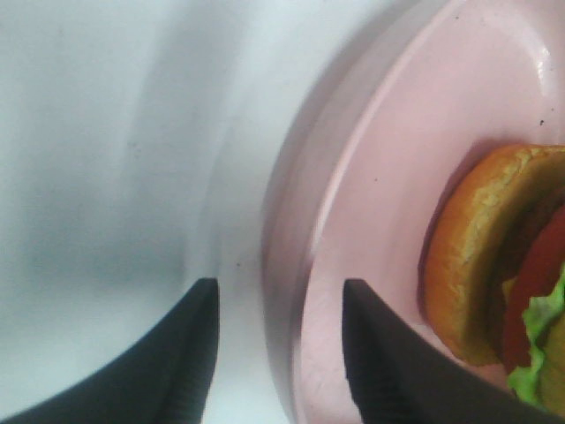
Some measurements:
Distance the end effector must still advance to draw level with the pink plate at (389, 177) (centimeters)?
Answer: 6.1 cm
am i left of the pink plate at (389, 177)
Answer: yes
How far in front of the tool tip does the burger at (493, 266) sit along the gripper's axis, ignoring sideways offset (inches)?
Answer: 2.2 in
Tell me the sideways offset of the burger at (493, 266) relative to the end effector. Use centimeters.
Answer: right 8.7 cm
